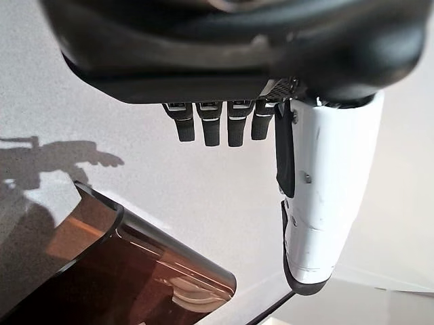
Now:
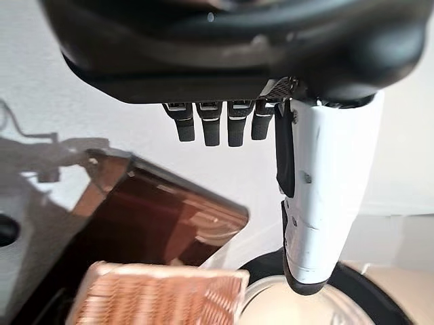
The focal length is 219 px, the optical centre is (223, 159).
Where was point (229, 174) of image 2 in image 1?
[216, 222]
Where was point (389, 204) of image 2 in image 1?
[374, 275]
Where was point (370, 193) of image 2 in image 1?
[355, 260]
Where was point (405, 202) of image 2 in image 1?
[389, 274]
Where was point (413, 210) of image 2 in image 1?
[398, 285]
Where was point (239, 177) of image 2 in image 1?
[225, 227]
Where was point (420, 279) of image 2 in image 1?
out of view
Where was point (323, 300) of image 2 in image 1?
out of view
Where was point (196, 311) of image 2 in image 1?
out of view
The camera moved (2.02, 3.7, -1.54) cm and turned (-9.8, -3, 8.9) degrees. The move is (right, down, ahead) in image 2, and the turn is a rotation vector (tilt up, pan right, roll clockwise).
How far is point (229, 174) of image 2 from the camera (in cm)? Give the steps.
Match in image 1: (216, 222)
Lens distortion: small
Without the rotation = (216, 222) rotated by (9.8, 3, -8.9) degrees = (234, 183)
Disparity in y = 183 - 174 = 9 px, too small to triangulate
Depth: about 96.6 cm
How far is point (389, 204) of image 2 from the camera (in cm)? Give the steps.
Match in image 1: (374, 275)
Lens distortion: small
Without the rotation = (374, 275) rotated by (9.8, 3, -8.9) degrees = (394, 210)
Disparity in y = 210 - 204 = 6 px, too small to triangulate
Depth: about 152.9 cm
